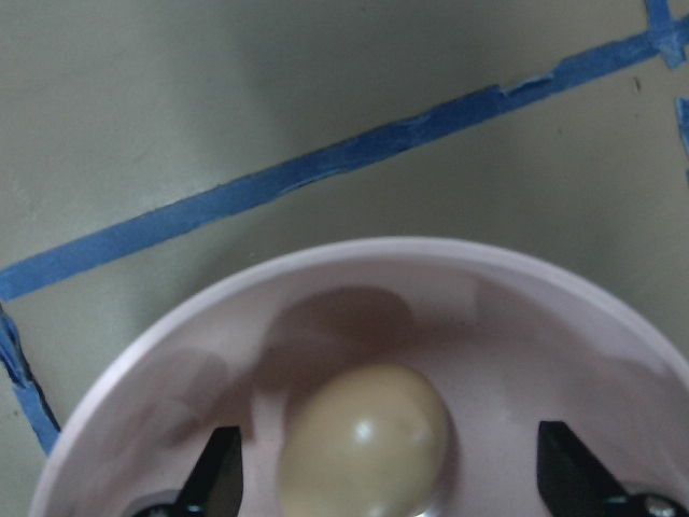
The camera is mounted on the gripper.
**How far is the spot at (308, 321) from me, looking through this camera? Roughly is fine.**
Around 15 cm.

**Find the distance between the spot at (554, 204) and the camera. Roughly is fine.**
The spot at (554, 204) sits about 17 cm away.

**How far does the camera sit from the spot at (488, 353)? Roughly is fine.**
I'd say 16 cm.

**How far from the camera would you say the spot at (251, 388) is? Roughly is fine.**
16 cm from the camera.

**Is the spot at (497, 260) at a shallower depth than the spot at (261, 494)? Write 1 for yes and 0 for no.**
0

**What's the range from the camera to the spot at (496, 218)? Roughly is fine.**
Its depth is about 17 cm.

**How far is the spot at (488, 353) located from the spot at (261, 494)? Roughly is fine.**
Around 8 cm, point to point.

